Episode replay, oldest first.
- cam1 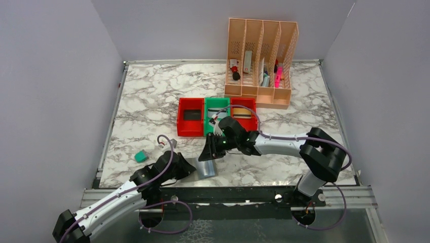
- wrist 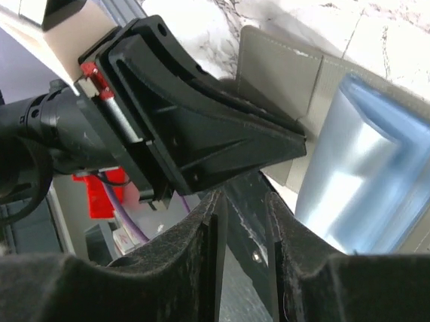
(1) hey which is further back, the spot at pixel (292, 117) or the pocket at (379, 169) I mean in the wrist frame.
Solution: The spot at pixel (292, 117).
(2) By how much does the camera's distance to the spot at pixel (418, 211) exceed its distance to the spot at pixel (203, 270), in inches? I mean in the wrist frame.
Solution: ~2.6 inches.
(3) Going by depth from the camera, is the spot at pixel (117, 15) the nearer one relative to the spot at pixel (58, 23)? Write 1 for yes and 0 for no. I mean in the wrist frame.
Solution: 0
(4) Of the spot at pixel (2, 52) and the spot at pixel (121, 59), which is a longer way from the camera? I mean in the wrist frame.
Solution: The spot at pixel (2, 52).
